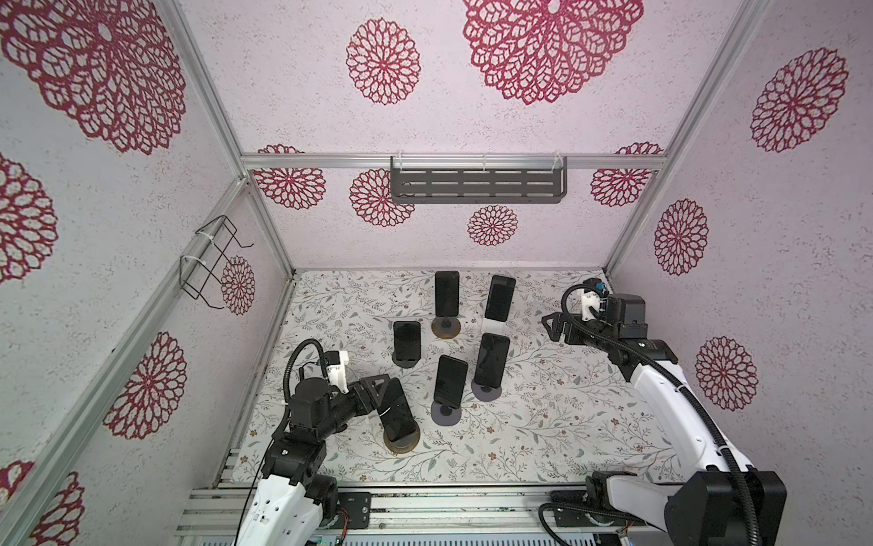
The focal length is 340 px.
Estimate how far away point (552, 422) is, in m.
0.887
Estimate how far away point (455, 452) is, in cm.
83.9
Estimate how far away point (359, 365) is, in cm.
99.9
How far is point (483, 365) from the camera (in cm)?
87.0
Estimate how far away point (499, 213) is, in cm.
111.4
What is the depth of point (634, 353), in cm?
55.6
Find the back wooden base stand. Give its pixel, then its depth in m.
(444, 327), 1.074 m
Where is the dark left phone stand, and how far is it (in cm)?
(402, 359), 96.1 cm
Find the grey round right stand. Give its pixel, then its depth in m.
(484, 392), 0.937 m
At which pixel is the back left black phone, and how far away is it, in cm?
(446, 282), 96.4 cm
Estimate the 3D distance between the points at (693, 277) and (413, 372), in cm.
79.5
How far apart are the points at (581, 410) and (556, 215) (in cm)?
61.5
